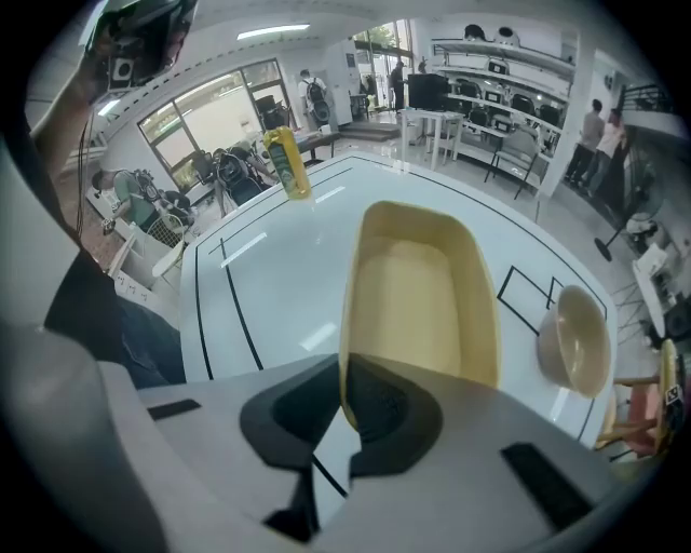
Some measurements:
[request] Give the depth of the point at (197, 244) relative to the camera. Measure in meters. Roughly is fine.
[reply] 0.33
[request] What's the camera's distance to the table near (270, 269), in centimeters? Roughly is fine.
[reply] 23
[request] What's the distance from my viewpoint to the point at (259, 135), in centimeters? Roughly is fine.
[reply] 303
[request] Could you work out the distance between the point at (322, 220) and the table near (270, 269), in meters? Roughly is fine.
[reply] 0.12
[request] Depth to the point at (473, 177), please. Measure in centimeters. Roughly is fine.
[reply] 168
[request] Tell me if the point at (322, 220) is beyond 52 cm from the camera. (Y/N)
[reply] N.
